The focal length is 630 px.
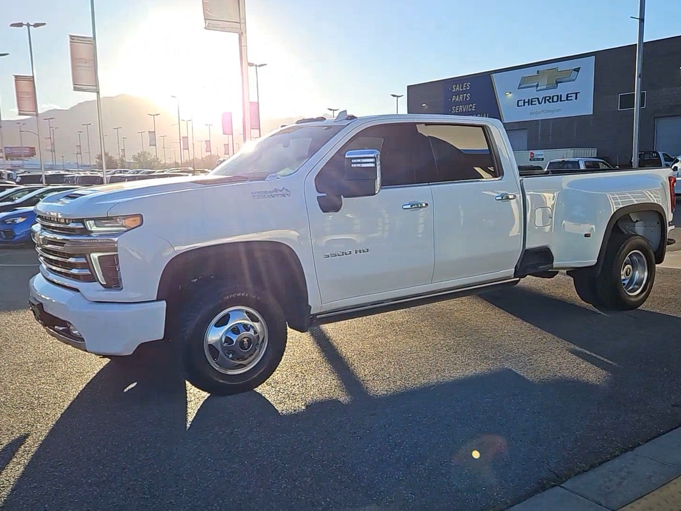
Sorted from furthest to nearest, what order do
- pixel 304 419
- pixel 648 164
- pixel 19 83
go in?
pixel 19 83 > pixel 648 164 > pixel 304 419

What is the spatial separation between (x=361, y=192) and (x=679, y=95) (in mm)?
37543

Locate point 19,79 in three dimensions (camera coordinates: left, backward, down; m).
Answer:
(17.32, -35.16, -9.49)

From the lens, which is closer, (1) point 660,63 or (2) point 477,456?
(2) point 477,456

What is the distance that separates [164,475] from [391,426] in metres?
1.41

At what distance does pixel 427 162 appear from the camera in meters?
5.55

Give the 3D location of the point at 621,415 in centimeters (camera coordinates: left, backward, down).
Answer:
(-186, -410, 106)

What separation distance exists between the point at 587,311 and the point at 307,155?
3.84 meters

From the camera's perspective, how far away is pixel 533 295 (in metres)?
7.97

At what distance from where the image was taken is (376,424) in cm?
412

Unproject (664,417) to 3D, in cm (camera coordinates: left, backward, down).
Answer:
(-213, -405, 106)

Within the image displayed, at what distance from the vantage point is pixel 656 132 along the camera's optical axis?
122 feet

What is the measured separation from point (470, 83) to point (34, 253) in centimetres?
4212

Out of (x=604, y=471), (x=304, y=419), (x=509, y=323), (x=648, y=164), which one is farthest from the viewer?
(x=648, y=164)

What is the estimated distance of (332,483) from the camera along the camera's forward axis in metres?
3.39

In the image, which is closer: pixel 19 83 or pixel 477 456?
pixel 477 456

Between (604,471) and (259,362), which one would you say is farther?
(259,362)

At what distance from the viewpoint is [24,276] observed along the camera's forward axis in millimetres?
10874

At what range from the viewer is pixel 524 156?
4099cm

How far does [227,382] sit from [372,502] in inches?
69.3

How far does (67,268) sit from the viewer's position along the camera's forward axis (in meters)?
4.58

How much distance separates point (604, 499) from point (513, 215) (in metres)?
3.25

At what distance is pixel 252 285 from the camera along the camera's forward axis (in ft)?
15.5
